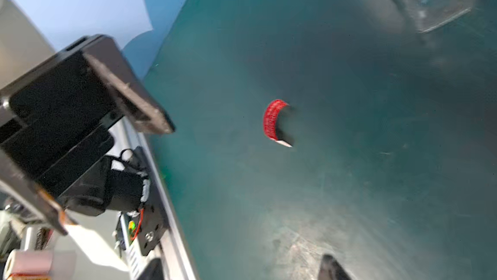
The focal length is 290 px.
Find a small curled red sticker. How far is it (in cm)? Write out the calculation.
Location: (271, 115)
Edges: (274, 100), (277, 142)
Apparent span = √((277 − 274)² + (142 − 100)²) = 42 px
Actual span ≈ 5.0 cm
Depth = focal length × actual span ÷ apparent span = 290 × 5.0 ÷ 42 = 34.5 cm
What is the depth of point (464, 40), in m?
0.239
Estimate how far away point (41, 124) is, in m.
0.180
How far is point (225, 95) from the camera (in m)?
0.447
